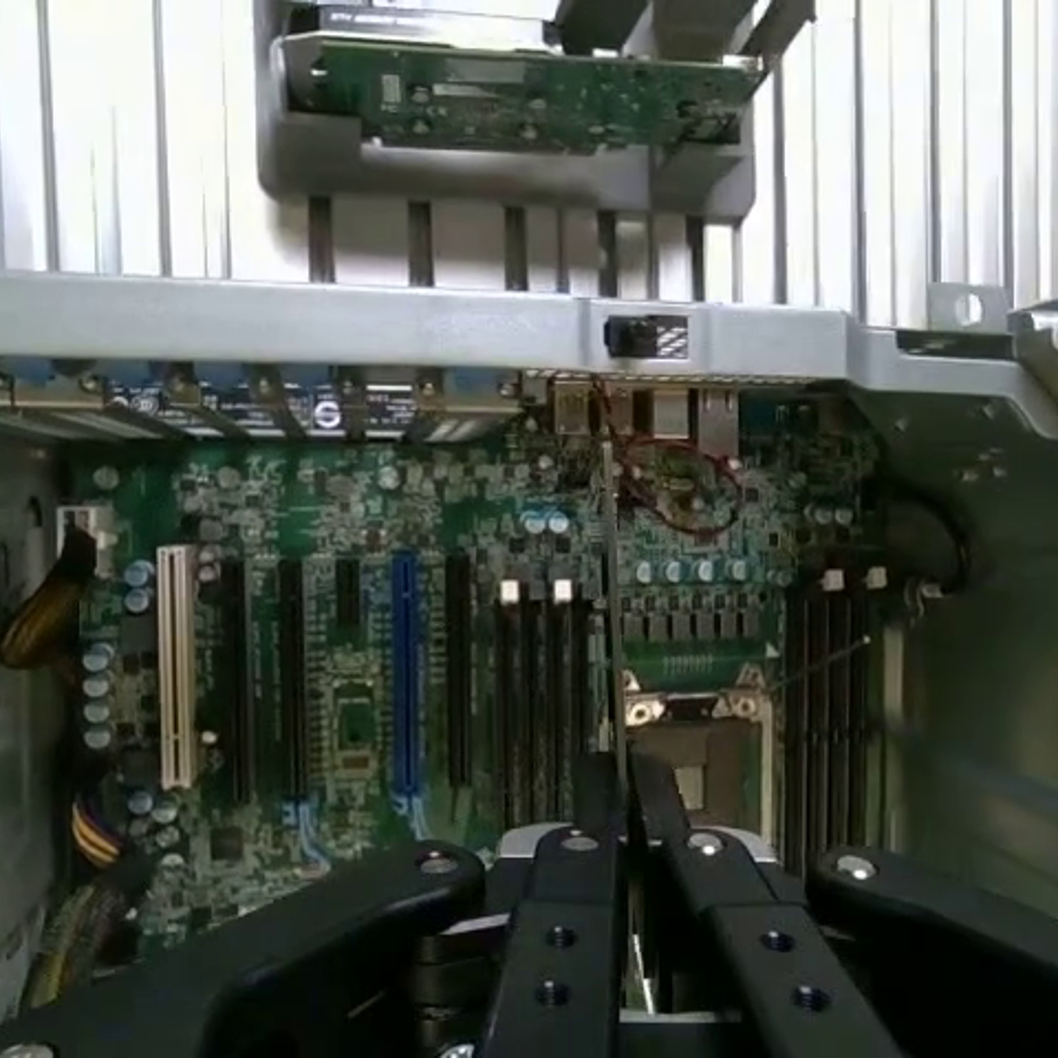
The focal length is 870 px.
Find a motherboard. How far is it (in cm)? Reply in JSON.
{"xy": [342, 638], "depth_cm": 33.4}
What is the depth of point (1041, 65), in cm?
42.3
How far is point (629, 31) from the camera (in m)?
0.344
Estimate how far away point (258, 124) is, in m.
0.337
